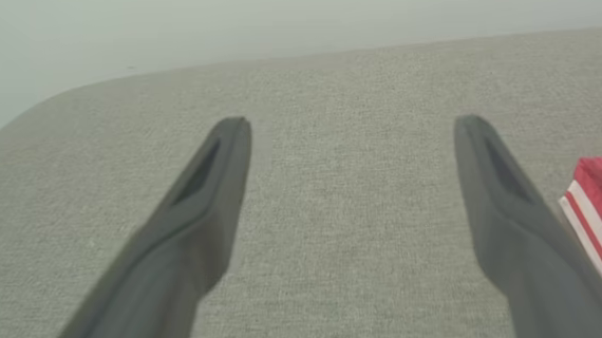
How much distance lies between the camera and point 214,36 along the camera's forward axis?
0.703 m

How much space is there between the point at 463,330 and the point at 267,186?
14.9 cm

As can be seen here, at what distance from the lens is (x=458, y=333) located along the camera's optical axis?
0.227m

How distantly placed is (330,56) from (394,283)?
295 mm

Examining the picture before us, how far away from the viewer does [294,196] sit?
31.6 centimetres

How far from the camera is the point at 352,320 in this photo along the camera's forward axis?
0.800 feet

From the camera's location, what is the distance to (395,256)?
265mm

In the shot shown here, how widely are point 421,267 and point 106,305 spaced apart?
20.6 cm

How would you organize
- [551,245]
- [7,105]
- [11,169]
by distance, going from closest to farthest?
[551,245] < [11,169] < [7,105]

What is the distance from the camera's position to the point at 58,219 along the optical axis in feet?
1.165

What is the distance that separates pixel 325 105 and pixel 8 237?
226 mm

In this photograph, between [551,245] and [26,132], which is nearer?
[551,245]

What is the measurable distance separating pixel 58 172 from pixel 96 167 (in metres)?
0.031

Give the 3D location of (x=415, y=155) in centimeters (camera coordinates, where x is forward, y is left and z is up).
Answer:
(32.2, -7.3, 0.8)

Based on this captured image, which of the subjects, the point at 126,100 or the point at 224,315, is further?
the point at 126,100

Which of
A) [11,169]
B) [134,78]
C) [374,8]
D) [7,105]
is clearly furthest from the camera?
[7,105]

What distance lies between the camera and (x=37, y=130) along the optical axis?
486mm

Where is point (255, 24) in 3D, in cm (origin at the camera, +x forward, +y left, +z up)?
(68.1, 6.1, 19.3)

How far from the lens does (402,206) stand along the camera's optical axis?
0.952 feet

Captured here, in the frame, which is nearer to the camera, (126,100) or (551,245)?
(551,245)

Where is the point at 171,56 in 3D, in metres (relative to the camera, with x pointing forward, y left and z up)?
(0.733, 0.179, 0.159)

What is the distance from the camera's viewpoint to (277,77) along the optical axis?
471mm

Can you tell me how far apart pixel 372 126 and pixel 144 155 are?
168 mm
